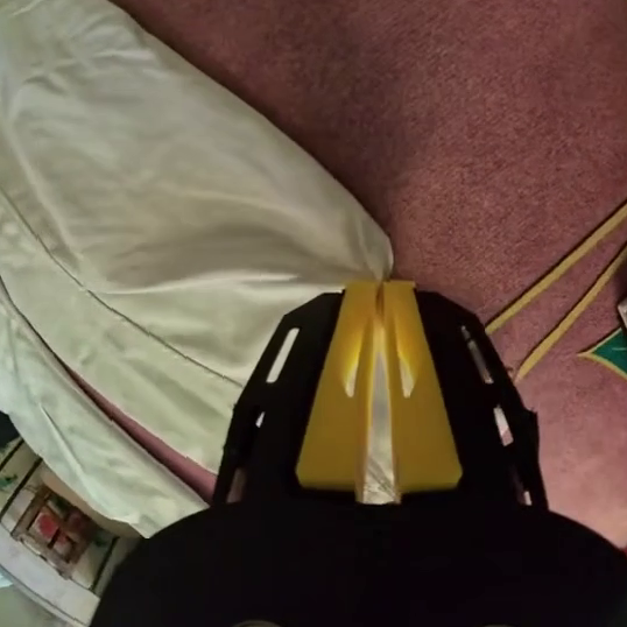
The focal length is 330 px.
distance the surface at (x=296, y=225) and the surface at (x=229, y=351)
Report lengths in cm.

Approximately 12.7 centimetres.

Is the surface at (x=382, y=244) further back in the scene than the surface at (x=142, y=494)? Answer yes or no.

No.

farther from camera: the surface at (x=198, y=286) or the surface at (x=114, y=465)?

The surface at (x=114, y=465).

I'd like the distance from the camera to the surface at (x=296, y=225). Report lengths in cm.

Approximately 23.7 centimetres.

Checking: how far is the surface at (x=229, y=351) from my camera right now in cm?

Approximately 28.9 centimetres.

